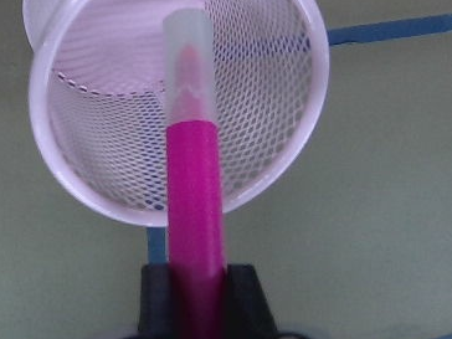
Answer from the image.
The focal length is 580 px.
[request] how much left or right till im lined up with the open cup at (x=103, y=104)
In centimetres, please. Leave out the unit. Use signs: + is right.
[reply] -3.5
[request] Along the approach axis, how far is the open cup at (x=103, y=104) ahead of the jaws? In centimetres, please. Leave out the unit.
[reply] 9.5
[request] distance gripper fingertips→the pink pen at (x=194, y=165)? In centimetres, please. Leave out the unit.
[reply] 3.7
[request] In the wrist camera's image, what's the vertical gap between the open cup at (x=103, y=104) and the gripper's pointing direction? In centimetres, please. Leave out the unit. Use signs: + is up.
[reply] +4.2
